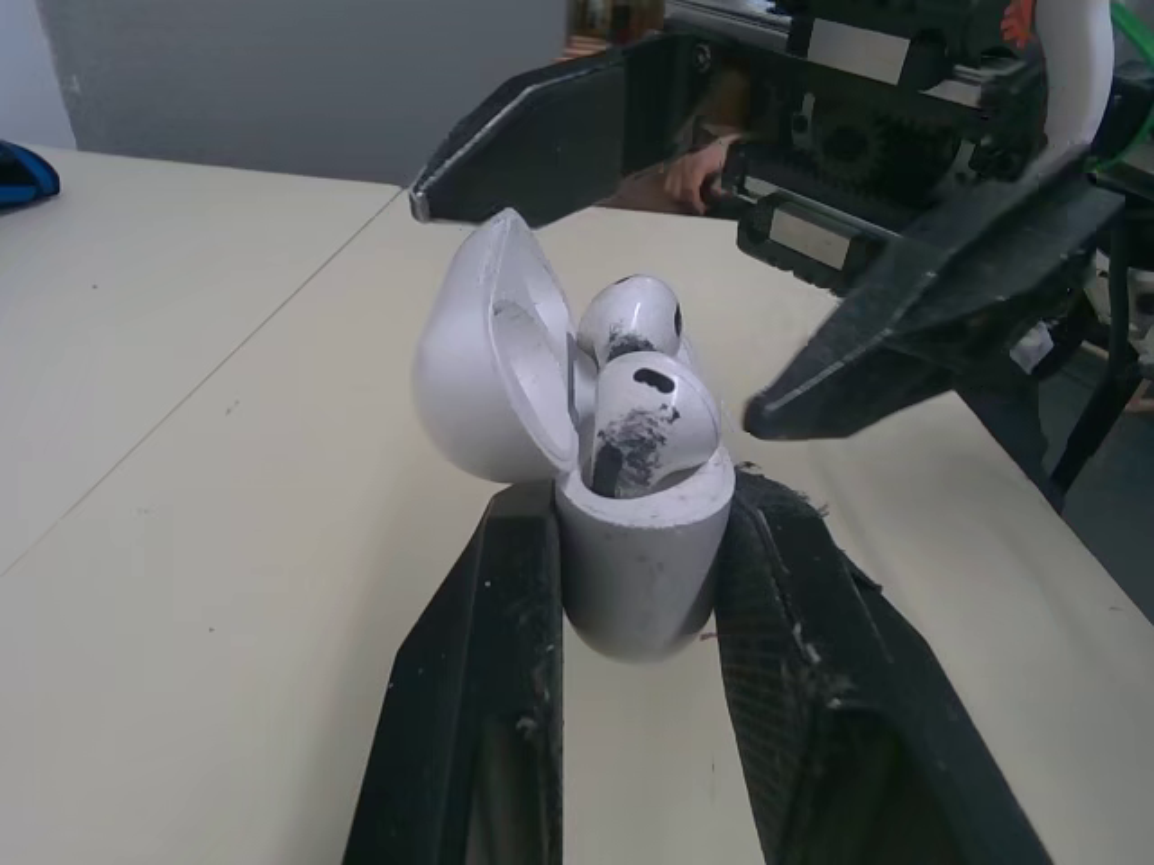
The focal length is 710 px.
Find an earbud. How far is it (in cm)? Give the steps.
Location: (655, 415)
Edge pixels: (653, 491), (662, 354)
Apparent span = √((662 - 653)² + (491 - 354)²) = 137 px
Real span ≈ 1.6 cm
Depth = focal length × real span / apparent span = 710 × 1.6 / 137 = 8.3 cm
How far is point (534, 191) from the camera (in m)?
0.131
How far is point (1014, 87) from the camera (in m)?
0.114
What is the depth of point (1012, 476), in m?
0.334
